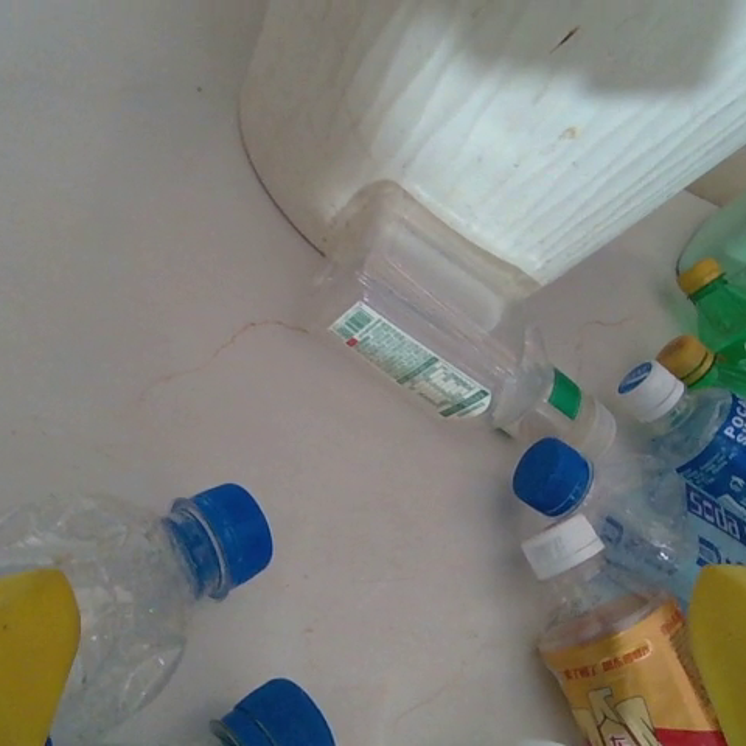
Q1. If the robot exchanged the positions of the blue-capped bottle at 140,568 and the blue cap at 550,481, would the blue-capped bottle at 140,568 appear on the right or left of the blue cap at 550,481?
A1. right

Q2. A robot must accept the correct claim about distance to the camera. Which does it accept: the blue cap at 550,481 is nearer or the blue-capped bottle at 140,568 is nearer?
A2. the blue-capped bottle is nearer

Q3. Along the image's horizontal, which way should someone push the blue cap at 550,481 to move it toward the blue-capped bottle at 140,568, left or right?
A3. left

